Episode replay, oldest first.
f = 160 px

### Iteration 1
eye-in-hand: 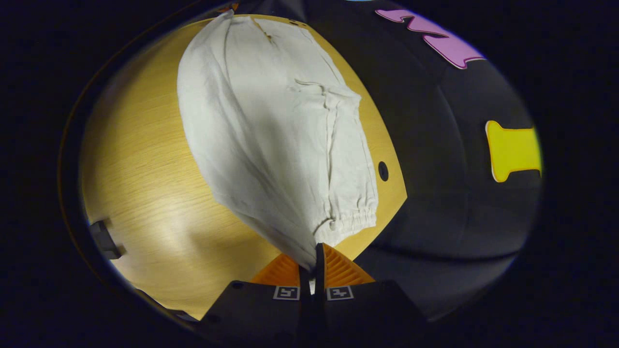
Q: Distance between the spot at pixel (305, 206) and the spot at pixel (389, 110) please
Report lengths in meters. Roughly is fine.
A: Around 0.44 m.
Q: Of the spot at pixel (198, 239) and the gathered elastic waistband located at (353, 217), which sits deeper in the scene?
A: The gathered elastic waistband located at (353, 217).

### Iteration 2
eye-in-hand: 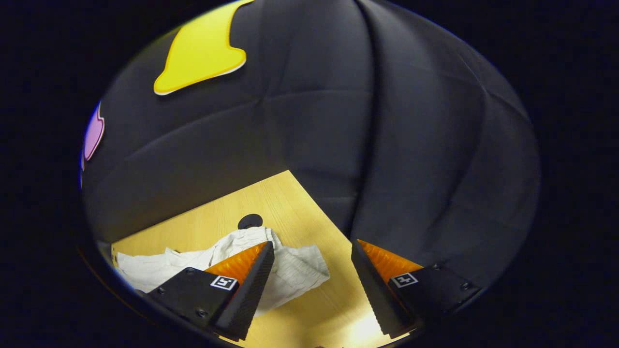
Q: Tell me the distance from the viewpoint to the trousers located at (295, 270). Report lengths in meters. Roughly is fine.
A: Around 0.18 m.

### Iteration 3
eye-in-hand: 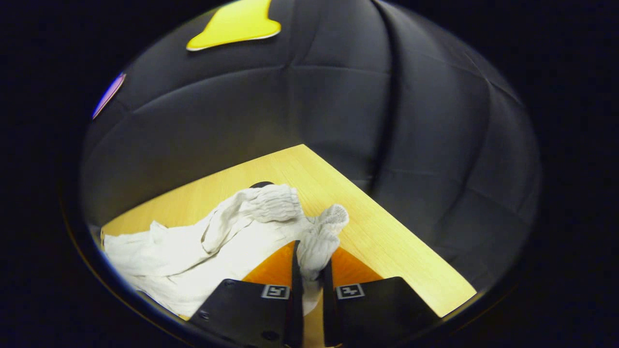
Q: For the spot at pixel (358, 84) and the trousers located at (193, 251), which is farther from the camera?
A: The spot at pixel (358, 84).
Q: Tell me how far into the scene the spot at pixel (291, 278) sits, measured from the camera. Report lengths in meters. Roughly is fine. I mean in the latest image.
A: Around 0.07 m.
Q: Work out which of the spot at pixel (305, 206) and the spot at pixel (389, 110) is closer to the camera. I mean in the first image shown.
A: The spot at pixel (305, 206).
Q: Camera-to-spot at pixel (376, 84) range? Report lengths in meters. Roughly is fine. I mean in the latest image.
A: Around 0.32 m.
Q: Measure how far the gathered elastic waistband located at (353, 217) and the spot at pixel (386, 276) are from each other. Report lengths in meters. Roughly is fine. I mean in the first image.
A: Around 0.38 m.
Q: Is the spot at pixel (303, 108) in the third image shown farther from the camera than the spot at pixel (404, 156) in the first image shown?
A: No.
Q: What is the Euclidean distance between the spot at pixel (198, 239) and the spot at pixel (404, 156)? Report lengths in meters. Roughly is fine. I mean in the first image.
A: Around 0.55 m.
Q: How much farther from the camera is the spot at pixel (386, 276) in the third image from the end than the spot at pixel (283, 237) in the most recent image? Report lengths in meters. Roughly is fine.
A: 0.22 m.
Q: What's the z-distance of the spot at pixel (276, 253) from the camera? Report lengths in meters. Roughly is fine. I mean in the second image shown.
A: Around 0.20 m.
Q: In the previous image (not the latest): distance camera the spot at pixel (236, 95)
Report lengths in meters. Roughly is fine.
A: Around 0.21 m.
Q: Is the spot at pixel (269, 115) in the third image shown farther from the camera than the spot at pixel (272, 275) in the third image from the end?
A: Yes.
